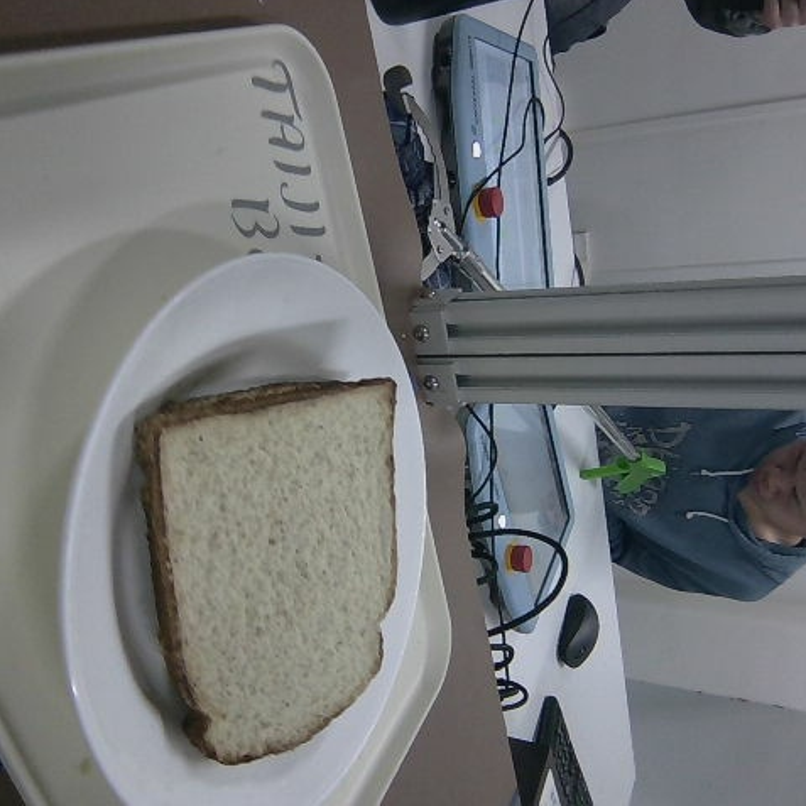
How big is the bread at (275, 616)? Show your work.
Physical span ≈ 14.3 cm
Endpoints: (264, 388), (283, 751)
Apparent span = √((283 - 264)² + (751 - 388)²) = 363 px
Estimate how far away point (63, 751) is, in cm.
26.0
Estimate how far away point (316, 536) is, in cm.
30.1
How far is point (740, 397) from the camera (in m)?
0.400
